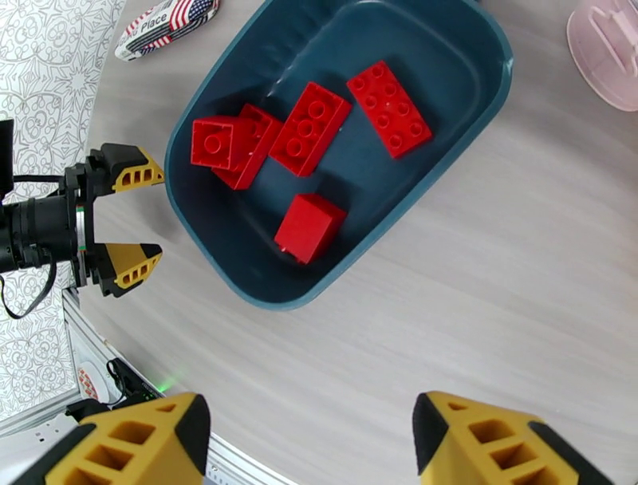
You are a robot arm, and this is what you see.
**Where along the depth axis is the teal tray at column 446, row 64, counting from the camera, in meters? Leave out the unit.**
0.195

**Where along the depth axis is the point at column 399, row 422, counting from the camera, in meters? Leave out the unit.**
0.262

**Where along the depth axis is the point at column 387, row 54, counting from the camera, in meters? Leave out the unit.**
0.212

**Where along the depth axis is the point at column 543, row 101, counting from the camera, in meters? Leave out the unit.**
0.174

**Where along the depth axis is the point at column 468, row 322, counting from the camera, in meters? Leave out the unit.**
0.226

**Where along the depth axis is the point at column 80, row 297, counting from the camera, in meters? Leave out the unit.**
0.474

